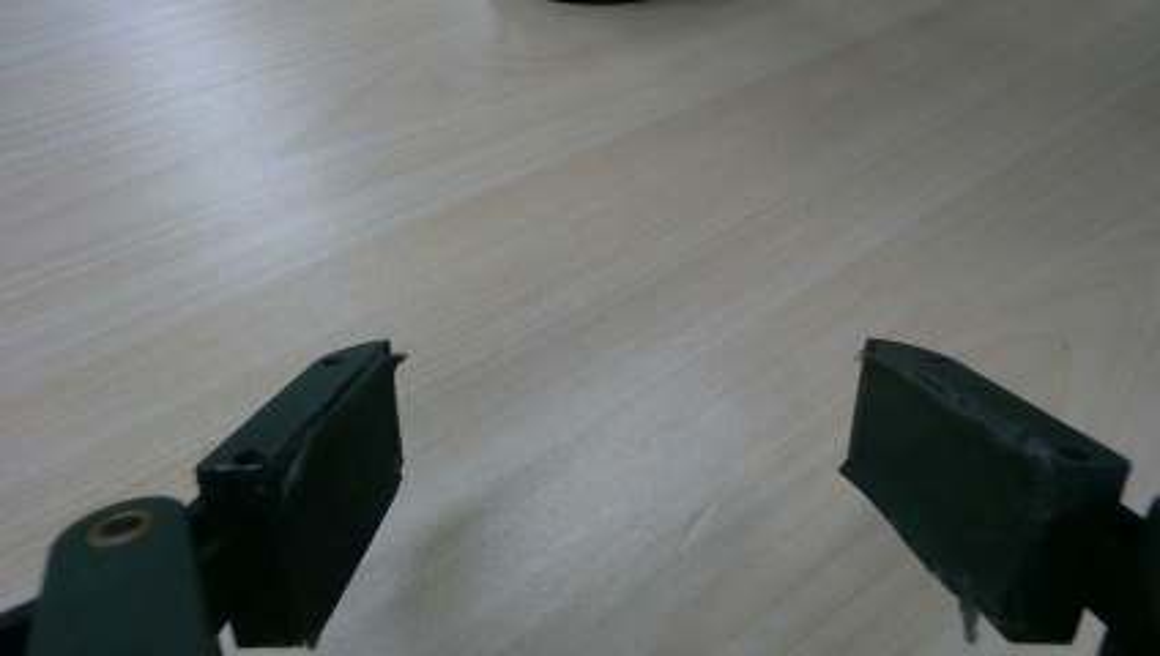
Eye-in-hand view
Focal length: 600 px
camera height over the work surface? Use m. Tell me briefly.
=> The camera is at 0.117 metres.
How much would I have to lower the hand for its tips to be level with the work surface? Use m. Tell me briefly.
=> I'd estimate 0.022 metres.
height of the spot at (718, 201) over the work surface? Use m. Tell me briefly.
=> It's 0.000 metres up.
